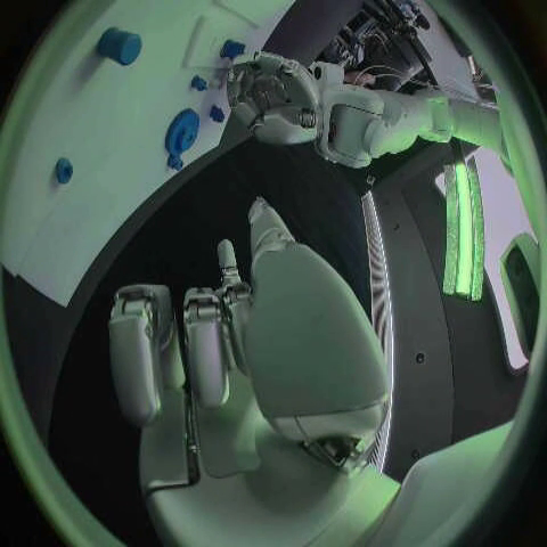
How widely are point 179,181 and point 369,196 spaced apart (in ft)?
9.263

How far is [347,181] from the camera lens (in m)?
2.128

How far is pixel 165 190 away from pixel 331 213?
1.517m

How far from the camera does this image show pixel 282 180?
1147 mm

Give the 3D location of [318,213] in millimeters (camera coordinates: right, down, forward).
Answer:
(446, -435, 1314)

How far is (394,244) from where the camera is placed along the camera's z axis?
1473 millimetres

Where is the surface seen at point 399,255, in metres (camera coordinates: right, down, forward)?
(1.488, -0.159, 1.373)

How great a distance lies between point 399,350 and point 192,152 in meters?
1.687

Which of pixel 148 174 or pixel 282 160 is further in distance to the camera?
pixel 282 160

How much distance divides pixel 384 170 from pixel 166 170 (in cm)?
304.2

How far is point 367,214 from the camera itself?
204.1 centimetres

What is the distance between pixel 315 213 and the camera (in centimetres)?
128.2

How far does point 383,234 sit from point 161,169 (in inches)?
88.85

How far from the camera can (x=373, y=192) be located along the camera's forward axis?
2.132 m

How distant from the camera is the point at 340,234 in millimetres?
1444

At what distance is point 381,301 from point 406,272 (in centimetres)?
37.9

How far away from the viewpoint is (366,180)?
7.141 ft

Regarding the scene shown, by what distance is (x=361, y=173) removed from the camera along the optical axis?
2149 mm

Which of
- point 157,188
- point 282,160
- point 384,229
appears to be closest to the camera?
point 157,188

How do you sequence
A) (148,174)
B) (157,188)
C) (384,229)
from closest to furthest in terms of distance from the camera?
(148,174) < (157,188) < (384,229)

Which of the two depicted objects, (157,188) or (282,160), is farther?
(282,160)

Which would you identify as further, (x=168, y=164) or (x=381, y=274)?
(x=381, y=274)

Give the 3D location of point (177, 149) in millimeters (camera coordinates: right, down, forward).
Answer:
(-139, -149, 177)
